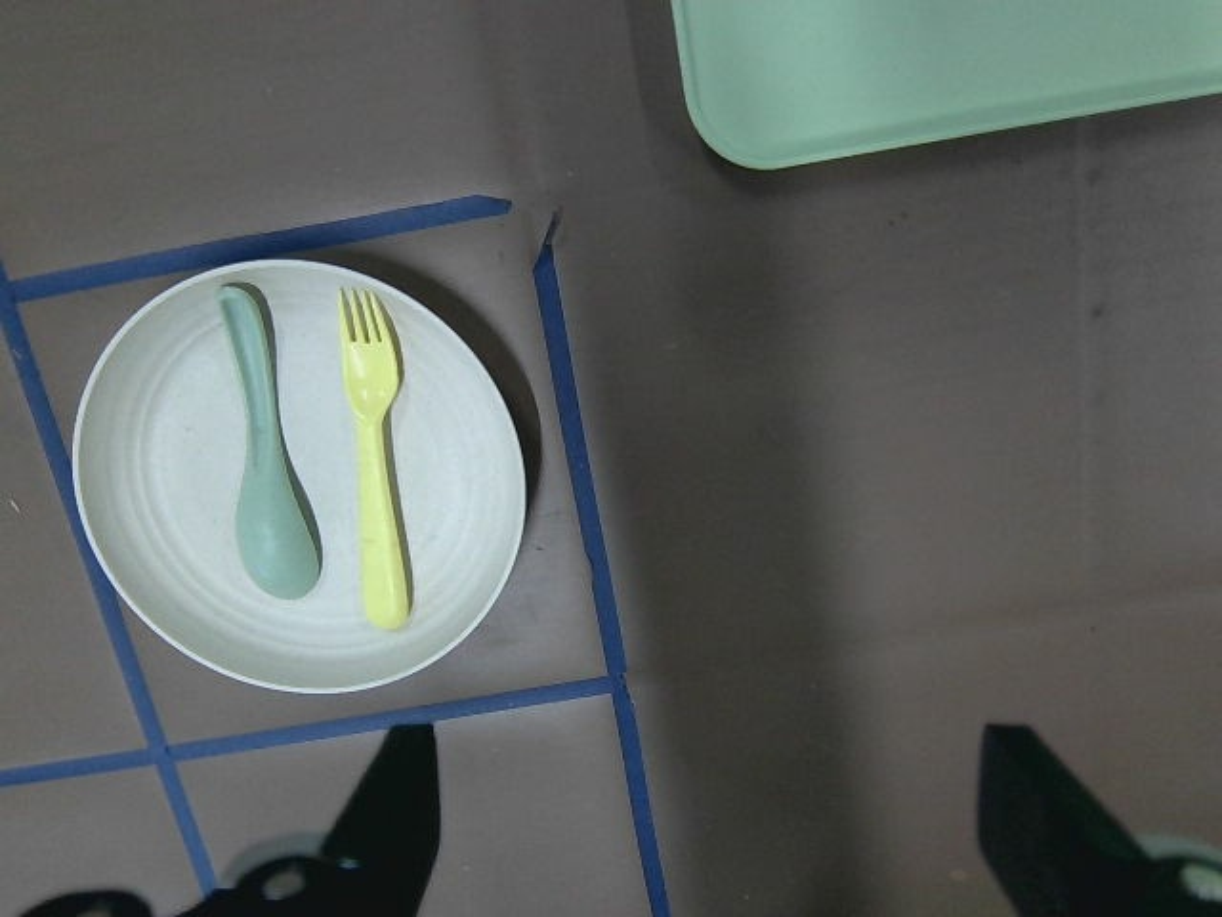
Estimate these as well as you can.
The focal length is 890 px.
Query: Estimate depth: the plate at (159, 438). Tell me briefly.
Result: The camera sees the plate at (159, 438) at a depth of 41.6 centimetres.
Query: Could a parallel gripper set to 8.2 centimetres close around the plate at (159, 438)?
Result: no
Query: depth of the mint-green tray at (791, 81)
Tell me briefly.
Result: The mint-green tray at (791, 81) sits 38.0 centimetres from the camera.
